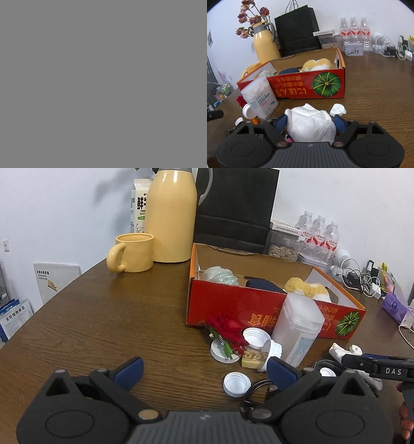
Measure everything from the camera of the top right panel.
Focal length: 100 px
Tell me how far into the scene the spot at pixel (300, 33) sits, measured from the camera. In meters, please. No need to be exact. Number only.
0.48
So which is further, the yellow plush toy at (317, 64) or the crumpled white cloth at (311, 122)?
yellow plush toy
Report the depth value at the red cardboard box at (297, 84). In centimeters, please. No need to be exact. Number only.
21
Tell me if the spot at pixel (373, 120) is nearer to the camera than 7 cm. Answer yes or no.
No
